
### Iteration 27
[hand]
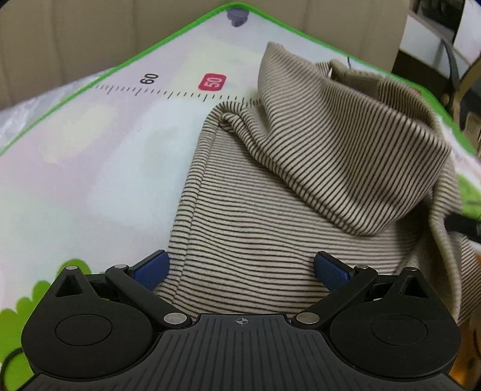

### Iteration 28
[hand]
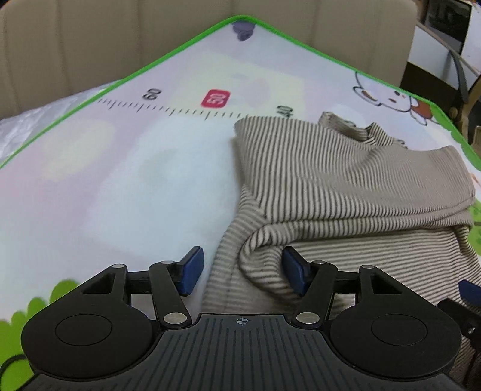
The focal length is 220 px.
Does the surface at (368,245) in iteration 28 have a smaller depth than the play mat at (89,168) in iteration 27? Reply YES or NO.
YES
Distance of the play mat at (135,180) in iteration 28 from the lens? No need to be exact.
20 centimeters
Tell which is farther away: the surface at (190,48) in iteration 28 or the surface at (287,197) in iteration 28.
the surface at (190,48) in iteration 28
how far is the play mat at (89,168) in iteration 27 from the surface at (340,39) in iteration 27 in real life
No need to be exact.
59 centimeters
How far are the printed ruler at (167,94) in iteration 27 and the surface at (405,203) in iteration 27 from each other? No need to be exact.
30 centimeters
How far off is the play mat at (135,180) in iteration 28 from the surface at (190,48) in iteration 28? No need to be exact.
30 centimeters
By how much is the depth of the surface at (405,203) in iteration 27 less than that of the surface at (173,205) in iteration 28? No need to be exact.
4 centimeters
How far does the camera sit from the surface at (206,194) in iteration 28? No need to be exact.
19 centimeters
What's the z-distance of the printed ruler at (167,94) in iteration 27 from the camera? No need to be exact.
27 centimeters
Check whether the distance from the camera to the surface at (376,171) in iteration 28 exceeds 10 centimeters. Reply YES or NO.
YES
